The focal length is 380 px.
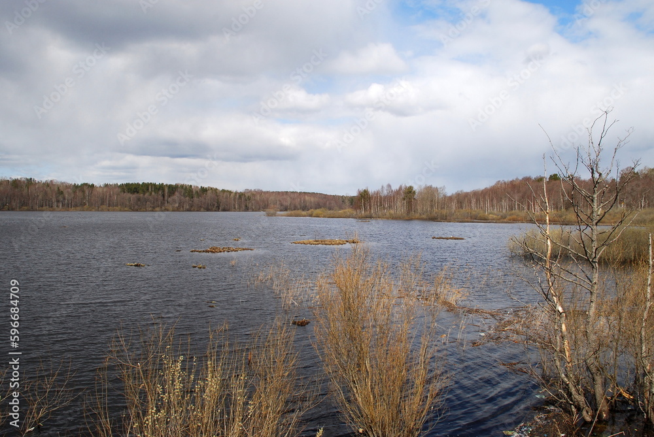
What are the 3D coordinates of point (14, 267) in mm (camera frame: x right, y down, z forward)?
(-20769, 3262, 25438)

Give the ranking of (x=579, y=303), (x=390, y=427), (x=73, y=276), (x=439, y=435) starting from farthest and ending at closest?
(x=73, y=276) > (x=579, y=303) > (x=439, y=435) > (x=390, y=427)

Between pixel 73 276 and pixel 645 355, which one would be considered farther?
pixel 73 276

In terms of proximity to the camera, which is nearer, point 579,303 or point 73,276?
point 579,303

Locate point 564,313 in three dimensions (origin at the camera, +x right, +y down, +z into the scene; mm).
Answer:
(4511, 1812, 7258)

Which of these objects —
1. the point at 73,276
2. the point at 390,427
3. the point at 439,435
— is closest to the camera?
the point at 390,427

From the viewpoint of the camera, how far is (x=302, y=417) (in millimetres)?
8086

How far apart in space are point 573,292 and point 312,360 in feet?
23.6

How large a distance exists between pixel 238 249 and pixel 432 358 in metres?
29.4

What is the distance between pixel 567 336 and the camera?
297 inches

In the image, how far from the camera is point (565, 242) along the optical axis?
35.3 metres

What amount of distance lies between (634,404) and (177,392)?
9269 millimetres

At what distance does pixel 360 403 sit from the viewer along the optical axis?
21.6 feet

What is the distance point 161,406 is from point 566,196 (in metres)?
8.41

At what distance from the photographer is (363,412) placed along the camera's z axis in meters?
6.59

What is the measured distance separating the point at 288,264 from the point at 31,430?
22.0 metres

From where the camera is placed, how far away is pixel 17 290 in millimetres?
18797

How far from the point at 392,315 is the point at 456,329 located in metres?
2.47

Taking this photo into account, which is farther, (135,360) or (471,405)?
(135,360)

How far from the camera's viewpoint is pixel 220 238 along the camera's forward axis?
51.8 metres

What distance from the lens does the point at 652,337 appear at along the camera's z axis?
765 cm

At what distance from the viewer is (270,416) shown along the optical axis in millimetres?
5988

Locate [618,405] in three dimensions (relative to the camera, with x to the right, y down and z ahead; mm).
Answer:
(6273, 4027, 8234)
